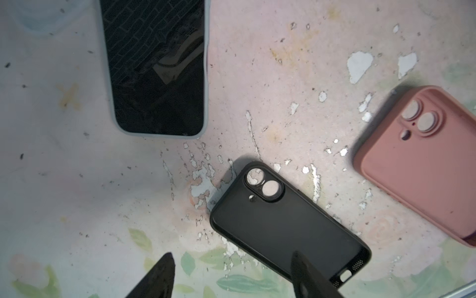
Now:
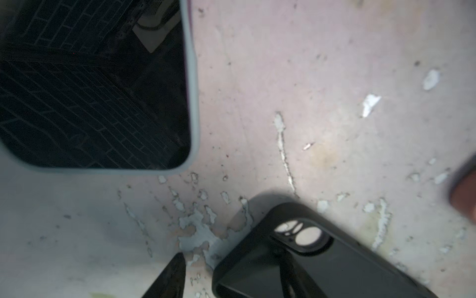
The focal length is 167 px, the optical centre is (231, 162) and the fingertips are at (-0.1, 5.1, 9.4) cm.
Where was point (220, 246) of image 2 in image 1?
[215, 193]
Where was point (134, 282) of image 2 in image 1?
[159, 221]
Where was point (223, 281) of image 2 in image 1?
[217, 213]
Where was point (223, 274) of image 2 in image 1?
[217, 206]
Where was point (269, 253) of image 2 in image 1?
[244, 196]
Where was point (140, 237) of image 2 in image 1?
[168, 184]
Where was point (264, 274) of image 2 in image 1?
[241, 210]
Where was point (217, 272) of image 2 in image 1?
[213, 209]
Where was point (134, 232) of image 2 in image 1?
[165, 180]
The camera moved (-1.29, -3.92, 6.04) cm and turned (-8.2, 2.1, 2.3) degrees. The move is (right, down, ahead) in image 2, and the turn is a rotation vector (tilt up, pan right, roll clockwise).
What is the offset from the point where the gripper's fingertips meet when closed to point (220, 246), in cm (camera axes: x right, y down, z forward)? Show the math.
In image 1: (215, 193)
Lens distortion: small
With the camera's turn undone = (215, 193) rotated by (8.2, -2.1, -2.3) degrees = (210, 170)
Parallax in y = 170 - 246 = -76 px
Pixels from centre = 170 - 162 = 8 px
Depth = (focal length × move down - pixels from centre × move ahead) / parallax = (167 × (-3.92) - 8 × 6.04) / (-76) = (-654.64 - 48.32) / (-76) = -702.96 / (-76) = 9.2 cm
Right of the camera ≈ -0.6 cm
Down from the camera ≈ 4.3 cm
Offset = (right, down, depth) - fingertips = (-0.6, 4.3, 9.2) - (-0.1, 5.1, 9.4) = (-0.5, -0.8, -0.2) cm
If I closed now, would that point be between the fingertips? yes
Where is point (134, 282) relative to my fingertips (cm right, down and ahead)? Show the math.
In image 1: (159, 221)
Lens distortion: small
With the camera's turn undone = (159, 221) rotated by (8.2, -2.1, -2.3) degrees = (157, 199)
Parallax in y = 199 - 282 = -83 px
Pixels from centre = 199 - 162 = 37 px
Depth = (focal length × move down - pixels from centre × move ahead) / parallax = (167 × (-3.92) - 37 × 6.04) / (-83) = (-654.64 - 223.48) / (-83) = -878.12 / (-83) = 10.6 cm
Right of the camera ≈ -6.2 cm
Down from the camera ≈ 7.1 cm
Offset = (right, down, depth) - fingertips = (-6.2, 7.1, 10.6) - (-0.1, 5.1, 9.4) = (-6.1, 2.0, 1.2) cm
If I closed now, would that point be between the fingertips? no
